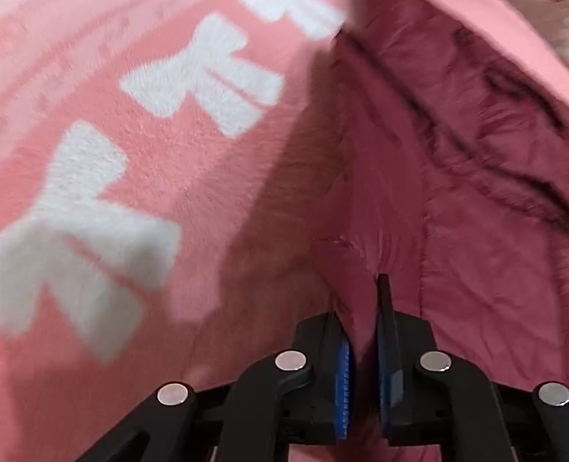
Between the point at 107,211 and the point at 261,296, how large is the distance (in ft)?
0.30

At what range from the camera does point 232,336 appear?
0.605ft

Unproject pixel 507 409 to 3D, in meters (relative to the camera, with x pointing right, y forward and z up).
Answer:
(0.043, 0.063, -0.038)

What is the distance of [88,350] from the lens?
15.4 centimetres

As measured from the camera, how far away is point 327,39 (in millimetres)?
325

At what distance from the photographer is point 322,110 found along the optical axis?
0.915 ft

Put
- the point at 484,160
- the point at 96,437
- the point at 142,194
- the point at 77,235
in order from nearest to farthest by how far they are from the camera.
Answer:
the point at 96,437
the point at 77,235
the point at 142,194
the point at 484,160

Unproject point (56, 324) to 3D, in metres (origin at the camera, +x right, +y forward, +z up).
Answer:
(-0.107, 0.153, -0.045)

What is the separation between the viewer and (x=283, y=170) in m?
0.24

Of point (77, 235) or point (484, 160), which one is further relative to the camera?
point (484, 160)

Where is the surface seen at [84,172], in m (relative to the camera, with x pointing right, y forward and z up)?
(-0.110, 0.187, 0.027)

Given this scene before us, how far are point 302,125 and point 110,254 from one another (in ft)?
0.51

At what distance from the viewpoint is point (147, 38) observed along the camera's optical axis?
241mm

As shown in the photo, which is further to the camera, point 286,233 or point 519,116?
point 519,116

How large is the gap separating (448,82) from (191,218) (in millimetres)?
220

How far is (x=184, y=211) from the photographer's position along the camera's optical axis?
20.2 centimetres

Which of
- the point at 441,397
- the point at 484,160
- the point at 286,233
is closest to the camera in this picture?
the point at 441,397

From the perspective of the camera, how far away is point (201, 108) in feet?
0.77

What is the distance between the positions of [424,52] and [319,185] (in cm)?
15.6

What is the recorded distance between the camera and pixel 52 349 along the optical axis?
0.483 feet

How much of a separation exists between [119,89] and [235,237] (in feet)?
0.39

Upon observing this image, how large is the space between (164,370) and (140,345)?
0.01 meters

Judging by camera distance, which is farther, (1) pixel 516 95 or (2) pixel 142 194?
(1) pixel 516 95
